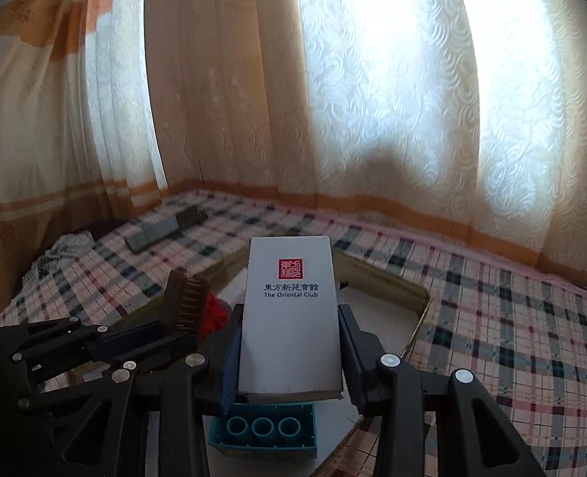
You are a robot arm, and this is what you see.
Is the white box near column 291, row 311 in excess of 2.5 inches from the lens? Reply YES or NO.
YES

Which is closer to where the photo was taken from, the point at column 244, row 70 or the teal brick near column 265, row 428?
the teal brick near column 265, row 428

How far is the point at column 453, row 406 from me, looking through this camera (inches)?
2.1 inches

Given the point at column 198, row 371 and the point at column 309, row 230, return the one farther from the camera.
the point at column 309, row 230

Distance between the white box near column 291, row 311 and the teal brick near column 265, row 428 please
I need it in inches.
3.4 inches

